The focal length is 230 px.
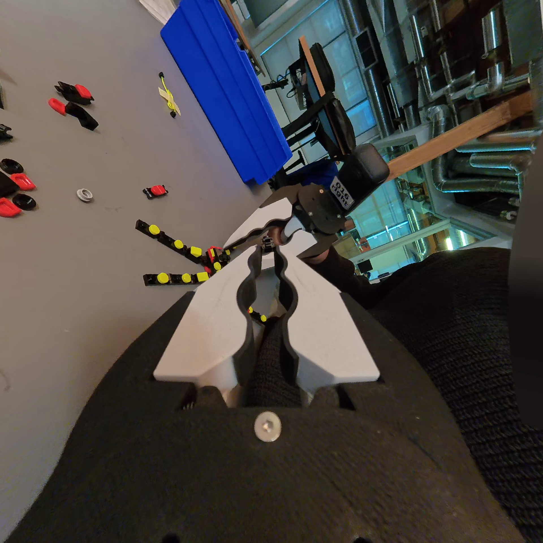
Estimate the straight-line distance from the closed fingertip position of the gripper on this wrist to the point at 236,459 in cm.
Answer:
11.9

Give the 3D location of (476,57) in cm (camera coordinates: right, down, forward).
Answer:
(255.8, -266.4, 284.1)

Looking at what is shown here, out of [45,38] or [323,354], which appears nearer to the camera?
[323,354]

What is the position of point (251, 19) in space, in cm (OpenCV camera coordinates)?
(-41.6, -517.1, 468.3)

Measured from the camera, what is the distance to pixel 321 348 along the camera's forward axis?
0.238ft

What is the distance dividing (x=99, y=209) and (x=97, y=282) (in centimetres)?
5.4

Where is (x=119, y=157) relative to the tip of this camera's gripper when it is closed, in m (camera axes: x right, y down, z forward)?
(-0.125, -0.080, 0.036)

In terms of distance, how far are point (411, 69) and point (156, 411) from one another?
5.730m

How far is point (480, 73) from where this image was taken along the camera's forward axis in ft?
9.352

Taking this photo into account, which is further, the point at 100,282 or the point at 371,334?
the point at 100,282

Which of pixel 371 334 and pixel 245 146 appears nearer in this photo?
pixel 371 334

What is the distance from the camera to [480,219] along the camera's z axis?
307.7cm

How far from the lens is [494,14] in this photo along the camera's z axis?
1.889m

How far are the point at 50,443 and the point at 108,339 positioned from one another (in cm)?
4.7

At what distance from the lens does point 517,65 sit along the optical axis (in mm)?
1857

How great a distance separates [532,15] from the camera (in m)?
1.633

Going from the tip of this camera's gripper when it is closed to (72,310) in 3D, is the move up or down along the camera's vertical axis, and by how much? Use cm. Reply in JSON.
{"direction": "down", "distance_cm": 3.5}

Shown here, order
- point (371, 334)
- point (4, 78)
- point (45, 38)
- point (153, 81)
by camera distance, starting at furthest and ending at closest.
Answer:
point (153, 81)
point (45, 38)
point (4, 78)
point (371, 334)

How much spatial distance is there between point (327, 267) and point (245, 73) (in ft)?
1.142

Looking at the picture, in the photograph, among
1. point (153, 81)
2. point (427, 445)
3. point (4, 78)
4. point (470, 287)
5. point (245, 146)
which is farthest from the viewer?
point (245, 146)

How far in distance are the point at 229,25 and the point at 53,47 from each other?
45.8cm

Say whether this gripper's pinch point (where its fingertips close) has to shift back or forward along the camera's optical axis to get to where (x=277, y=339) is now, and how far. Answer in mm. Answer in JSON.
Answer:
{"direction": "forward", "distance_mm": 87}

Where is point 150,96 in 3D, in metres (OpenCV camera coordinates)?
(-0.145, -0.210, 0.272)

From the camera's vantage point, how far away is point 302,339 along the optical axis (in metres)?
0.075

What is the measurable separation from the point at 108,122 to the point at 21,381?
0.201 m

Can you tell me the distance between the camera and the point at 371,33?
4.572m

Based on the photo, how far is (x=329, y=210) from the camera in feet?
0.972
